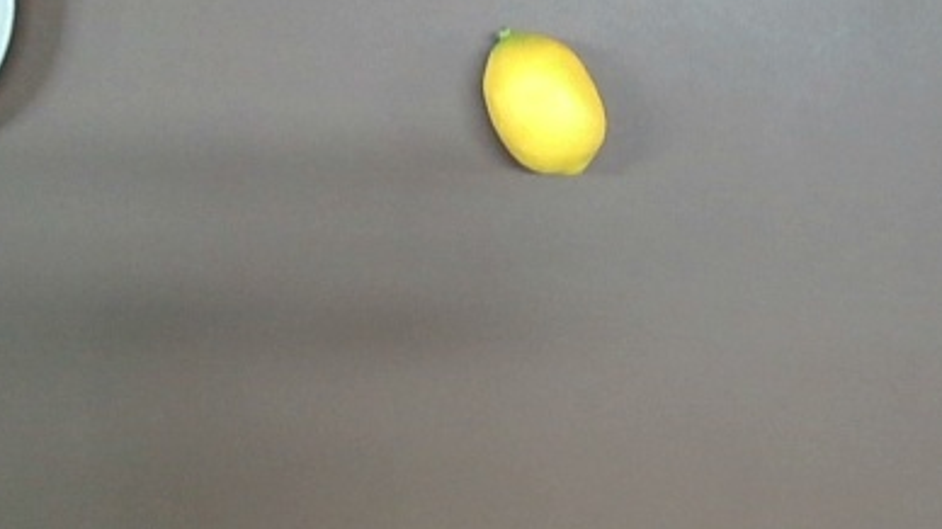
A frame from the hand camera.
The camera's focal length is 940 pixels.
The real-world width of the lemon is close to 6.3 cm.
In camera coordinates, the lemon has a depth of 50.7 cm.
